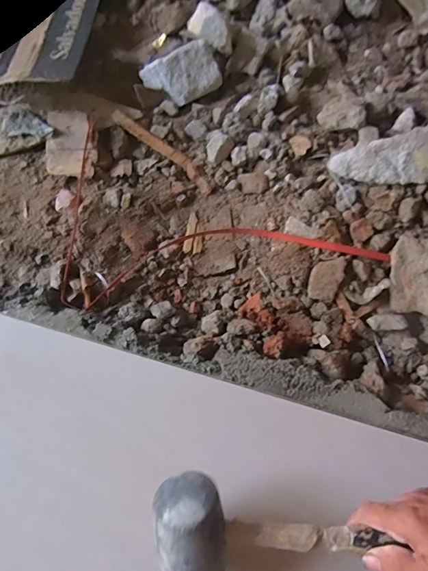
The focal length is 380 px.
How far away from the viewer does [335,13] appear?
2.040ft

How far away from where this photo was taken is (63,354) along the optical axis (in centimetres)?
43.8

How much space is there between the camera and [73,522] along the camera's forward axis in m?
0.39

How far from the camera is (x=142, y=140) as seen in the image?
1.948 ft

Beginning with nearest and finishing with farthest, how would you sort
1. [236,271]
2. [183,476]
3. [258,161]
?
[183,476], [236,271], [258,161]

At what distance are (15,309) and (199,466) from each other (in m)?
0.29

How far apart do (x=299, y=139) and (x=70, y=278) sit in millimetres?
399

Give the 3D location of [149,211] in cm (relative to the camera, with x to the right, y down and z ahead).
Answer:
(-9.5, -10.8, 56.0)

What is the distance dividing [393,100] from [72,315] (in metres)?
0.56

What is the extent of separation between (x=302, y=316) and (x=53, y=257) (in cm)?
34.7

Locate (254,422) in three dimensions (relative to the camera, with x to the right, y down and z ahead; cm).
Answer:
(4.3, 14.6, 40.6)

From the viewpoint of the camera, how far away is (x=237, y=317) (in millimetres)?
495

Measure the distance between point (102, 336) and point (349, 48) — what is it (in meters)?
0.61

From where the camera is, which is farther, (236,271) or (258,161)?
(258,161)

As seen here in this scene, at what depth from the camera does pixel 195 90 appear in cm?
60.5

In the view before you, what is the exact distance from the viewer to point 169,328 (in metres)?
0.49

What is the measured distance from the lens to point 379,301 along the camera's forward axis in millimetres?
499

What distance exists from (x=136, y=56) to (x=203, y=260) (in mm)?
392

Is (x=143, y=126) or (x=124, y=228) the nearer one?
(x=124, y=228)

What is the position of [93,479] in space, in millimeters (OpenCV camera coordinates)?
(-129, 207, 406)

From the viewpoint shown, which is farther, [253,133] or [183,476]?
[253,133]

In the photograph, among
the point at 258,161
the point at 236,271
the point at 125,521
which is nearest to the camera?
the point at 125,521

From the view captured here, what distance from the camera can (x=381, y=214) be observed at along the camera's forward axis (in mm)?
519
